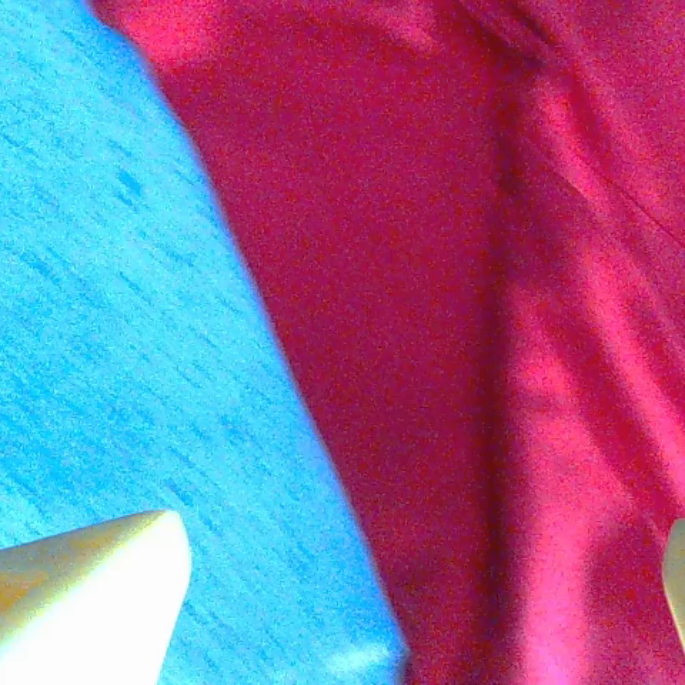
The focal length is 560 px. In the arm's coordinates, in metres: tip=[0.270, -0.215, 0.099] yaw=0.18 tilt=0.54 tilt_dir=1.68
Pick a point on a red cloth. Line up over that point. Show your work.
Red cloth: pixel (554, 239)
Where the gripper would land: (415, 464)
Gap right in the image ≈ 0.046 m
Gap up in the image ≈ 0.074 m
Image right, in the arm's axes = (cos(yaw), sin(yaw)) = (cos(0.18), sin(0.18)) = (0.984, 0.179)
Image up, in the arm's axes = (-sin(yaw), cos(yaw)) = (-0.179, 0.984)
Move = gap right · image right + gap up · image up = 0.046 · (0.984, 0.179) + 0.074 · (-0.179, 0.984) = (0.032, 0.081) m
Target = tip + move = (0.270, -0.215) + (0.032, 0.081) = (0.302, -0.134) m
Distance to move = √(0.032² + 0.081²) = 0.087 m
Lined up already (within 0.02 m)? 0.087 ≥ 0.02, so no
